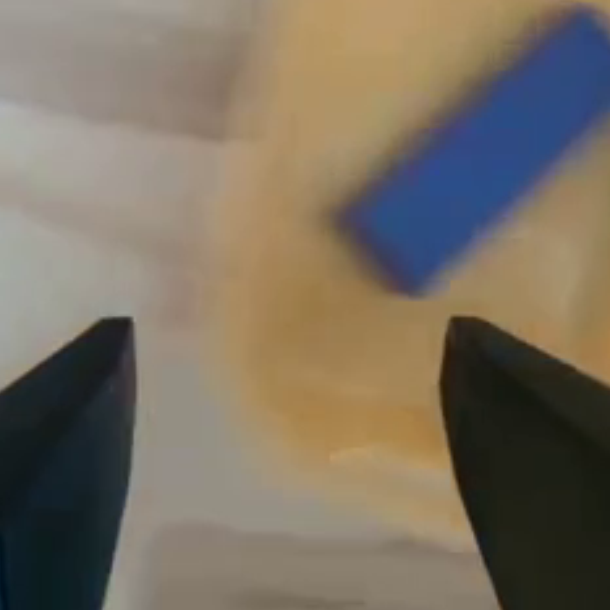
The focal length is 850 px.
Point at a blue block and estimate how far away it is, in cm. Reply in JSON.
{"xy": [451, 189], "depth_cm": 19.3}
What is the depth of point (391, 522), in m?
0.205
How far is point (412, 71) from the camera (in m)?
0.204
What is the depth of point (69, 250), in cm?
19.4
